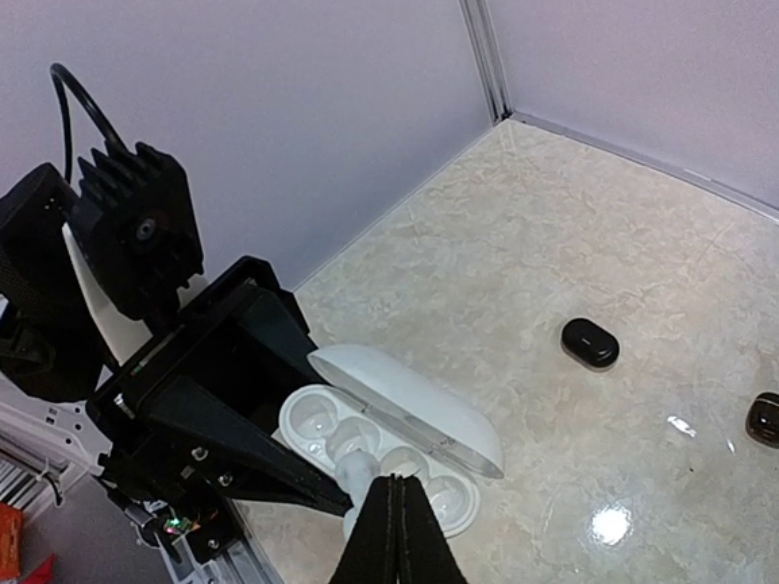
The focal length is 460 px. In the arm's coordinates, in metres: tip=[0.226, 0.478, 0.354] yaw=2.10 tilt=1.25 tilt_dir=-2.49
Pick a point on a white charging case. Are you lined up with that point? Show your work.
White charging case: pixel (382, 409)
Going straight down, the gripper lands at: (527, 582)
Offset right in the image: about -0.008 m
Offset up in the image: about 0.030 m
Image right, in the arm's axes = (cos(yaw), sin(yaw)) = (cos(2.10), sin(2.10)) = (-0.505, 0.863)
Image up, in the arm's axes = (-sin(yaw), cos(yaw)) = (-0.863, -0.505)
Move = offset right * image right + offset up * image up = -0.008 * (-0.505, 0.863) + 0.030 * (-0.863, -0.505) = (-0.022, -0.022) m
New position = tip + move = (0.226, 0.478) + (-0.022, -0.022) = (0.204, 0.456) m
Distance to move = sqrt((-0.022)^2 + (-0.022)^2) = 0.031 m
Lined up (within 0.02 m)? 0.031 >= 0.02, so no
